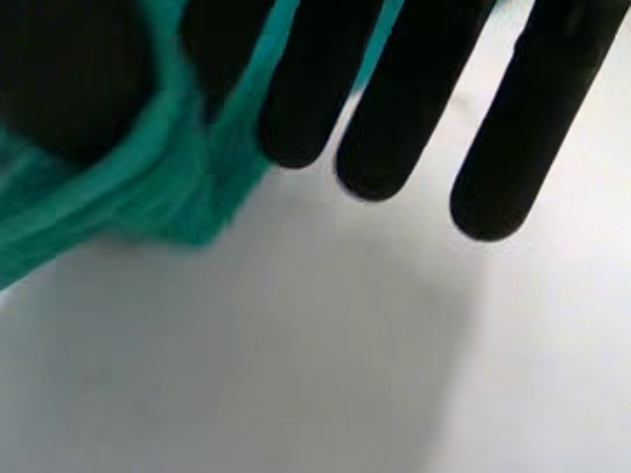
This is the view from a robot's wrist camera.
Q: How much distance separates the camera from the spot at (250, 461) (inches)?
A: Approximately 5.5 inches.
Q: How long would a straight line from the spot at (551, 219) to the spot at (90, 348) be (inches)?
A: roughly 6.5 inches
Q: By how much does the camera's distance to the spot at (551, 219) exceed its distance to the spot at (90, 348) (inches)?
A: Estimated 3.9 inches.
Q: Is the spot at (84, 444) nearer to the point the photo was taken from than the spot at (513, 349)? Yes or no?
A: yes
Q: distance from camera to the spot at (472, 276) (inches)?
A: 8.1 inches from the camera.
